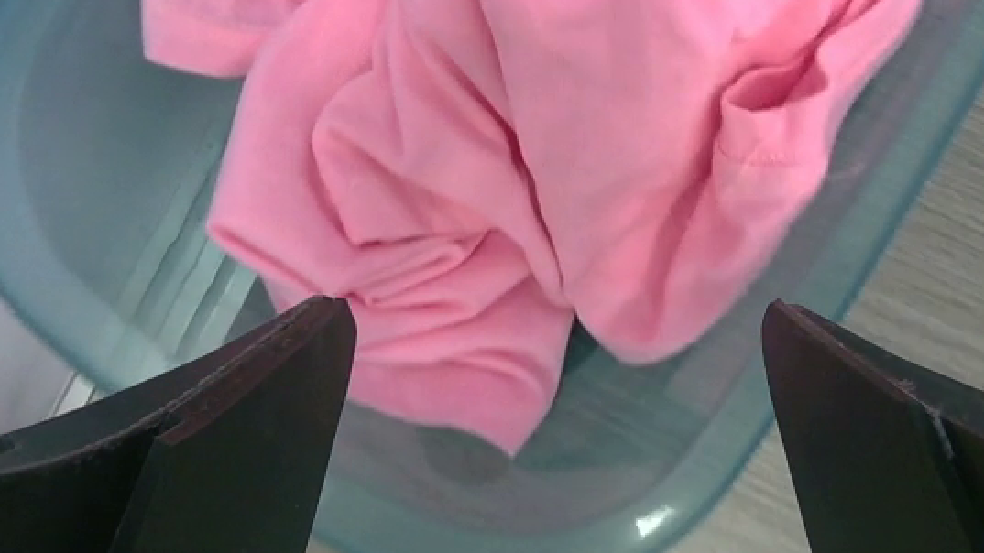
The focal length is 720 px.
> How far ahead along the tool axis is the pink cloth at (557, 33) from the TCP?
About 8cm along the axis.
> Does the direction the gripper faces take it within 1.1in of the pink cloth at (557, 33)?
Yes
